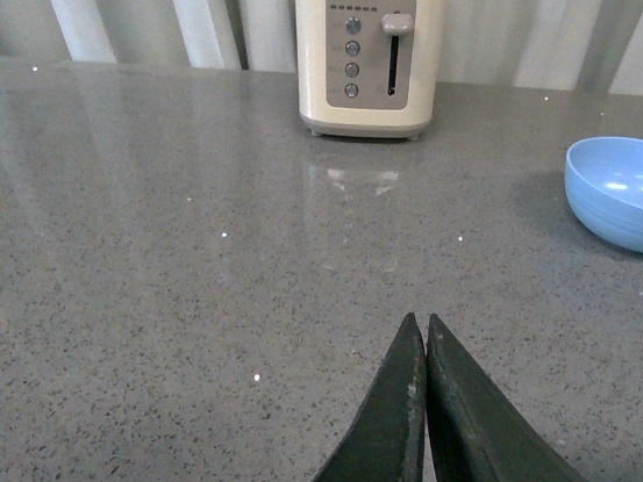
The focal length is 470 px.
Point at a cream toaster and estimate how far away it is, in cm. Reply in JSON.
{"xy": [370, 5], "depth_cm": 42.6}
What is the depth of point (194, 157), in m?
0.479
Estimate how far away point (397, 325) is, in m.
0.290
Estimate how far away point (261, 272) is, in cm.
32.8
